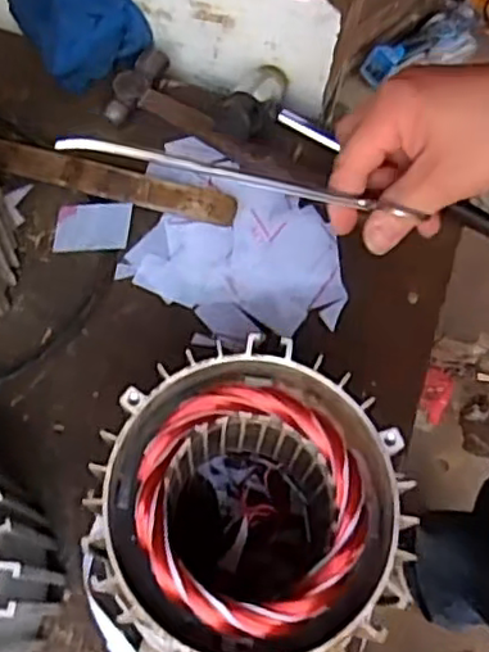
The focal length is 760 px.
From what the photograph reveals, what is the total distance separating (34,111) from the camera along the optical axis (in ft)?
1.899

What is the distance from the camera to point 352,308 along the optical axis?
0.548 meters

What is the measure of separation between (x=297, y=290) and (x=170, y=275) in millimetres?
92

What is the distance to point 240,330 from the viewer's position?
539mm

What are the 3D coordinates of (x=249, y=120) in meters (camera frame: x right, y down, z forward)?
(0.003, -0.155, 0.551)

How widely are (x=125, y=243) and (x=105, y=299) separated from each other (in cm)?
4.2

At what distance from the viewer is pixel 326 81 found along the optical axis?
57.3 centimetres

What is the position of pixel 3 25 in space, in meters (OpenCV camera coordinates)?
(-0.215, -0.268, 0.634)

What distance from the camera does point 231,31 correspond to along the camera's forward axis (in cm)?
56.5

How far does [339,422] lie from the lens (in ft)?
1.298

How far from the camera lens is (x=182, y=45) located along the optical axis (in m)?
0.597

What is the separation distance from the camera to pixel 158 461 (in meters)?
0.363

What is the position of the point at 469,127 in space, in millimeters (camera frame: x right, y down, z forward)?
(108, -97, 363)

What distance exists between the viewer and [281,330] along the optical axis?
539 mm

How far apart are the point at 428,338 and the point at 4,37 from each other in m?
0.410
